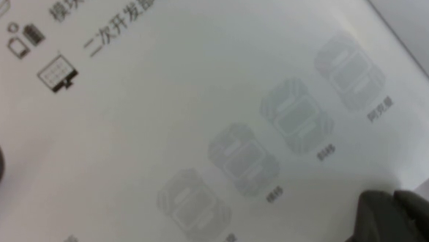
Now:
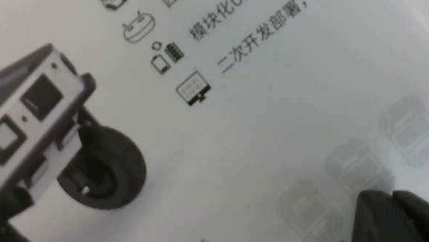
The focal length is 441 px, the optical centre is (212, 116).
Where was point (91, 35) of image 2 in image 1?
out of view
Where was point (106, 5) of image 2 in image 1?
out of view
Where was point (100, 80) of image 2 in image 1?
out of view
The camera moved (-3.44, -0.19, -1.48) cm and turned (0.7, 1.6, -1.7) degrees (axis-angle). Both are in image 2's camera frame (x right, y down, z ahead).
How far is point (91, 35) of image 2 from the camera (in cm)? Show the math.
In image 1: out of view, so can't triangulate
Depth by eye ~ 10.9 cm
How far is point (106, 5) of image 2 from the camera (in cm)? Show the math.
In image 1: out of view, so can't triangulate
Depth by eye ~ 11.0 cm
